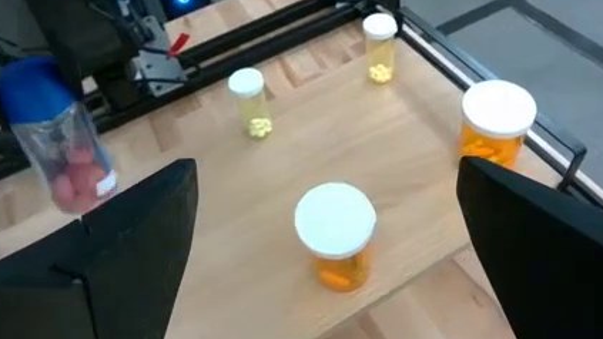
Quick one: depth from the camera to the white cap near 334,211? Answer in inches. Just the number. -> 10.4
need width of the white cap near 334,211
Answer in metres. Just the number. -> 0.045
